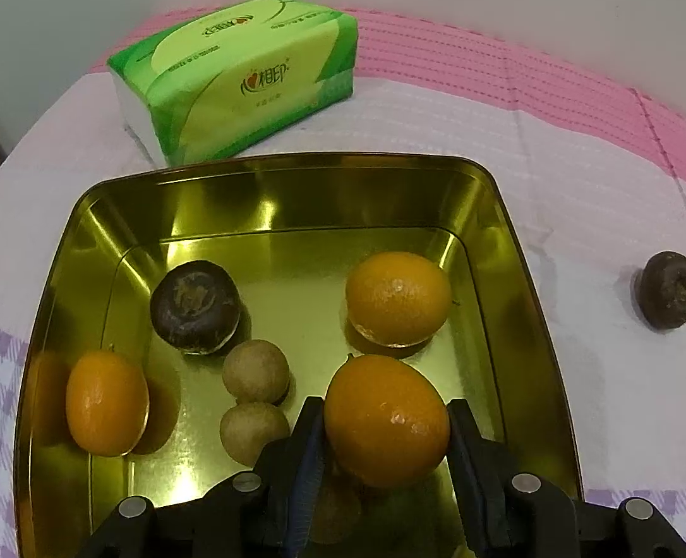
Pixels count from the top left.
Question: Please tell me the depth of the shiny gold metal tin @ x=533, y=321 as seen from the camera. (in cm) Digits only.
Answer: 11.5

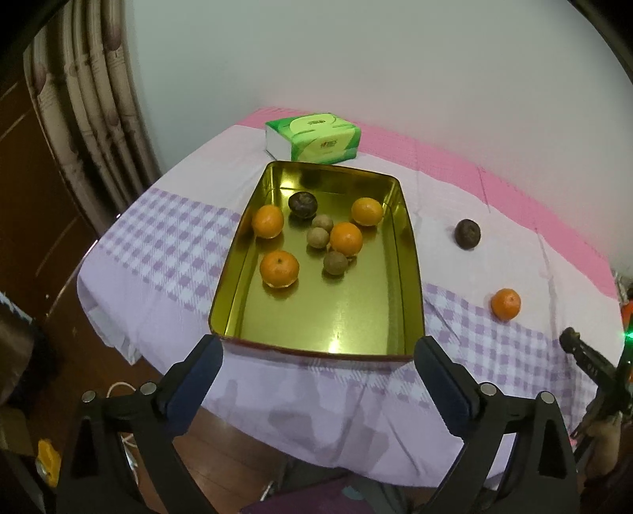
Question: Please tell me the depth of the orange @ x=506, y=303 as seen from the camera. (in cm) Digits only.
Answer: 22.9

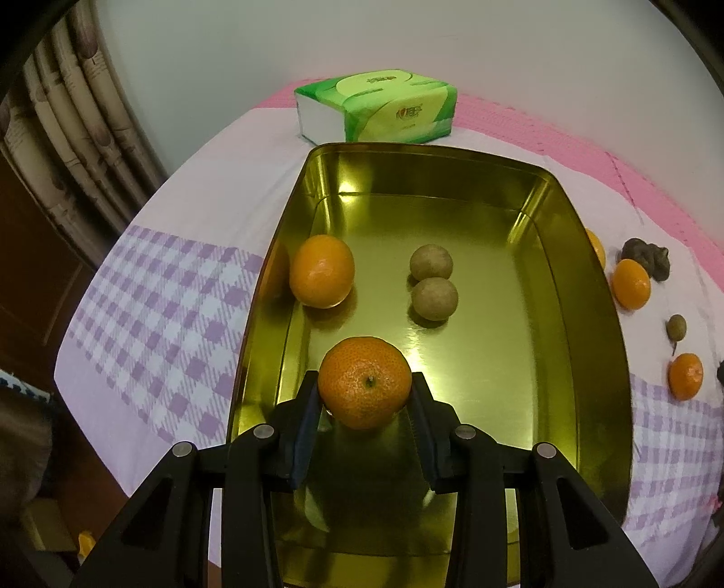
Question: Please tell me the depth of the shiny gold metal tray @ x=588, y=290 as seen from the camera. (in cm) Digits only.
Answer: 12.1

